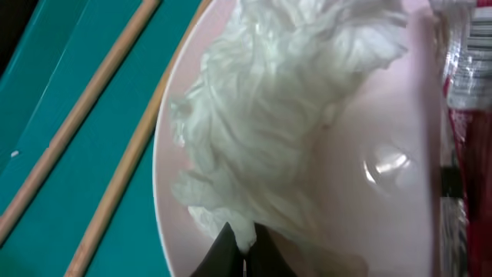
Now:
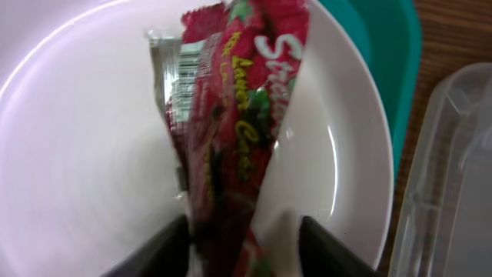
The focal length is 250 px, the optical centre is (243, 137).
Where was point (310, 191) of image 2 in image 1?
out of view
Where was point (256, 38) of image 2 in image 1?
out of view
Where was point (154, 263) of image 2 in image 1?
on the gripper
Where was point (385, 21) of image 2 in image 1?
out of view
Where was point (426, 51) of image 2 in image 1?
out of view
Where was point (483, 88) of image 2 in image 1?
out of view
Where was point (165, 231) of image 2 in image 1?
on the gripper
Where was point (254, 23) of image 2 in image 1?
out of view
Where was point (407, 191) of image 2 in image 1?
out of view
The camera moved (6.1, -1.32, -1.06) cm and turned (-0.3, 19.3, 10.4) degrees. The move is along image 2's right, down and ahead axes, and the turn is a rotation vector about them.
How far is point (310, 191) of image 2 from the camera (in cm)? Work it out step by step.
Match in image 1: out of view, so can't triangulate
Estimated depth ~ 10.9 cm
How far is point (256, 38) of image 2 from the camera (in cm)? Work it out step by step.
Match in image 1: out of view, so can't triangulate
Estimated depth ~ 7.7 cm
